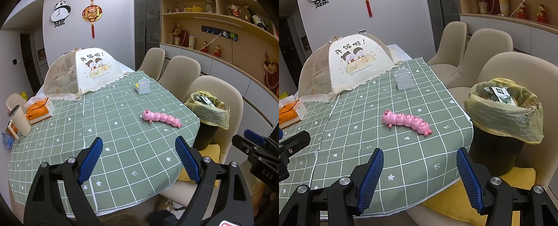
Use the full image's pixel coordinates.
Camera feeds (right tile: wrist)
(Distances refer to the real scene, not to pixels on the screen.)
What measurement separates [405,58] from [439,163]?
71.6cm

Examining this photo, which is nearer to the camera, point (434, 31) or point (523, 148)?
point (523, 148)

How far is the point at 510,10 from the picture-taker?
89.4 cm

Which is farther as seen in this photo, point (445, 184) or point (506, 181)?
point (506, 181)

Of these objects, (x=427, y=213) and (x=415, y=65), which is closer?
(x=427, y=213)

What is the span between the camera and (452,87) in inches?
45.73

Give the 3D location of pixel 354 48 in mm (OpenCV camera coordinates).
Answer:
(-325, -326, 681)

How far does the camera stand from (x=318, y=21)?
148.6 centimetres

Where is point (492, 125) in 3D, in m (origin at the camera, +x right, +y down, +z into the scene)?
(0.178, 0.029, 0.338)

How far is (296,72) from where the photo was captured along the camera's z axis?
273.6 centimetres

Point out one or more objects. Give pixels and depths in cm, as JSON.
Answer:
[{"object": "yellow bag", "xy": [504, 115], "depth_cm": 31.5}, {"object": "pink caterpillar toy", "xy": [407, 121], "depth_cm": 37.8}, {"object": "black bin", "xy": [497, 150], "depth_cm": 38.7}]

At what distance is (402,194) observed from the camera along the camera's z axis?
0.26 m

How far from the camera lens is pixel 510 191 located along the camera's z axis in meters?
0.06

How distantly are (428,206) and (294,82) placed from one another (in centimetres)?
364.0

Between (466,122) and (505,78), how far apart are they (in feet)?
0.80

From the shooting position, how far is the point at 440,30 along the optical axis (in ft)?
5.82

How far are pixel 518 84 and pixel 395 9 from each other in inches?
77.79

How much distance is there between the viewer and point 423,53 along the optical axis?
221.9 cm
